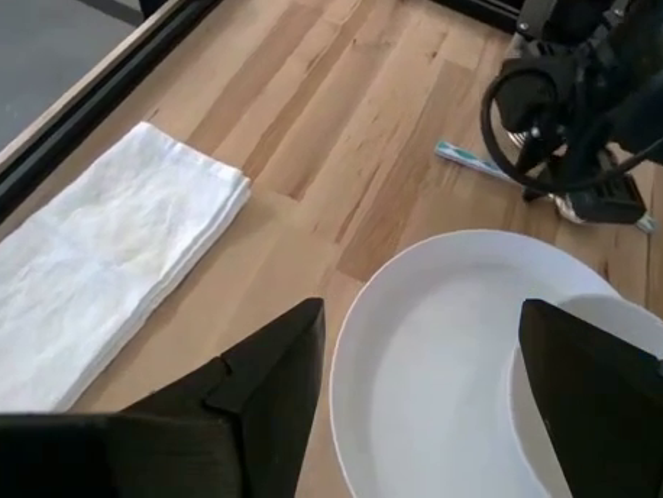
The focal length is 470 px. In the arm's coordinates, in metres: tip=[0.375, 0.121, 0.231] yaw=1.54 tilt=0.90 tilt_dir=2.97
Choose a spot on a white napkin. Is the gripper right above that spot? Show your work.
White napkin: at (31, 323)
Where the gripper would land: (345, 448)
Error right in the picture ≈ -0.214 m
Error up in the picture ≈ 0.072 m
Picture right, in the arm's axes = (cos(yaw), sin(yaw)) = (cos(1.54), sin(1.54)) = (0.031, 1.000)
Picture up, in the arm's axes = (-sin(yaw), cos(yaw)) = (-1.000, 0.031)
Move = error right × picture right + error up × picture up = -0.214 × (0.031, 1.000) + 0.072 × (-1.000, 0.031) = (-0.079, -0.212) m
New position = tip + move = (0.375, 0.121) + (-0.079, -0.212) = (0.296, -0.091) m
Length of the move = √((-0.079)² + (-0.212)²) = 0.226 m
Lined up (within 0.02 m)? 0.226 ≥ 0.02, so no
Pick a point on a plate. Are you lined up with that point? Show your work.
Plate: at (426, 445)
Where the gripper would land: (345, 448)
Error right in the picture ≈ 0.059 m
Error up in the picture ≈ 0.006 m
Picture right, in the arm's axes = (cos(yaw), sin(yaw)) = (cos(1.54), sin(1.54)) = (0.031, 1.000)
Picture up, in the arm's axes = (-sin(yaw), cos(yaw)) = (-1.000, 0.031)
Move = error right × picture right + error up × picture up = 0.059 × (0.031, 1.000) + 0.006 × (-1.000, 0.031) = (-0.004, 0.059) m
New position = tip + move = (0.375, 0.121) + (-0.004, 0.059) = (0.371, 0.180) m
Length of the move = √((-0.004)² + 0.059²) = 0.059 m
Lined up (within 0.02 m)? 0.059 ≥ 0.02, so no
